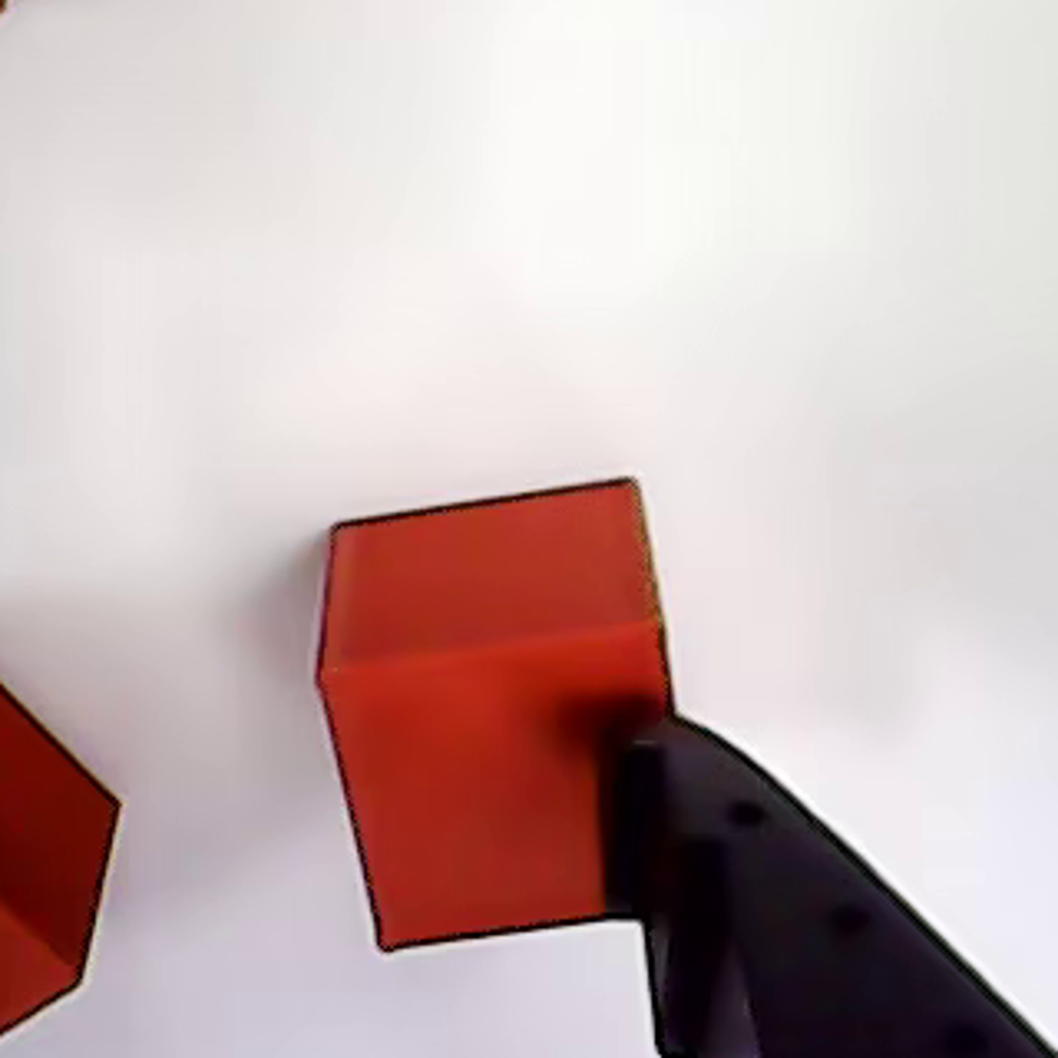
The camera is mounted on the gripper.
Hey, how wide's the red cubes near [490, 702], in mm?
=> For the red cubes near [490, 702], the width is 21 mm.
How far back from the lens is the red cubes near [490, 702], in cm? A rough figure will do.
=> The camera sees the red cubes near [490, 702] at a depth of 11 cm.
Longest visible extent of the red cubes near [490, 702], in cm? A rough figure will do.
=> Taking its longest dimension, the red cubes near [490, 702] measures about 3 cm.
